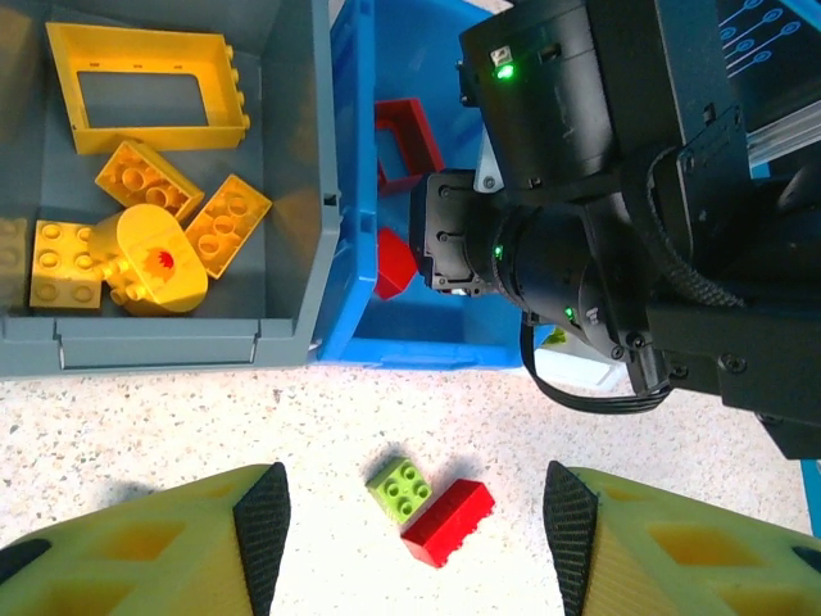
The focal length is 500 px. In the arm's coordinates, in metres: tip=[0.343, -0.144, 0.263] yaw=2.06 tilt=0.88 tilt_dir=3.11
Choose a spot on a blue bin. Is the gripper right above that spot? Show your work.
Blue bin: pixel (349, 231)
Spot straight below the gripper: (210, 454)
Offset right in the picture ≈ 0.043 m
Offset up in the picture ≈ 0.117 m
Picture right, in the arm's axes = (cos(yaw), sin(yaw)) = (cos(2.06), sin(2.06)) = (-0.470, 0.883)
Picture up, in the arm's axes = (-sin(yaw), cos(yaw)) = (-0.883, -0.470)
Move = offset right × picture right + offset up × picture up = 0.043 × (-0.470, 0.883) + 0.117 × (-0.883, -0.470) = (-0.124, -0.017) m
Goal = tip + move = (0.343, -0.144) + (-0.124, -0.017) = (0.219, -0.161) m
Length of the move = √((-0.124)² + (-0.017)²) = 0.125 m
Lined up (within 0.02 m)? 0.125 ≥ 0.02, so no
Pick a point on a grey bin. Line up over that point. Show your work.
Grey bin: pixel (309, 168)
Spot straight below the gripper: (210, 454)
Offset right in the picture ≈ 0.020 m
Offset up in the picture ≈ 0.148 m
Picture right, in the arm's axes = (cos(yaw), sin(yaw)) = (cos(2.06), sin(2.06)) = (-0.470, 0.883)
Picture up, in the arm's axes = (-sin(yaw), cos(yaw)) = (-0.883, -0.470)
Move = offset right × picture right + offset up × picture up = 0.020 × (-0.470, 0.883) + 0.148 × (-0.883, -0.470) = (-0.140, -0.052) m
Goal = tip + move = (0.343, -0.144) + (-0.140, -0.052) = (0.203, -0.196) m
Length of the move = √((-0.140)² + (-0.052)²) = 0.149 m
Lined up before the move (within 0.02 m)? 0.149 ≥ 0.02, so no
